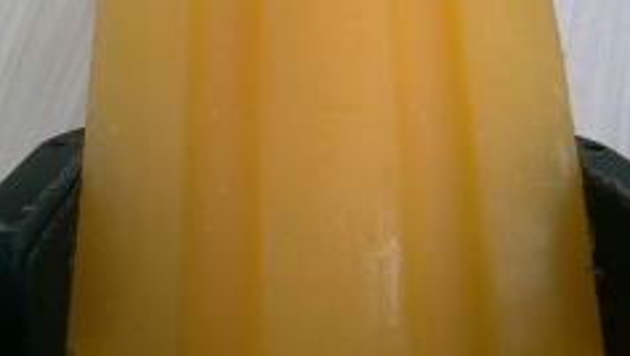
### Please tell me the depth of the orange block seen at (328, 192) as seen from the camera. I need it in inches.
The depth is 3.1 in.

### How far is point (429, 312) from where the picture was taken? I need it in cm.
I'd estimate 7.7 cm.

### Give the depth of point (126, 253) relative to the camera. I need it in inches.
The depth is 3.0 in.

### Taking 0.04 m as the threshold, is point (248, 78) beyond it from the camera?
Yes

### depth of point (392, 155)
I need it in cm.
7.9 cm from the camera.

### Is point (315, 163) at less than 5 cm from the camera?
No

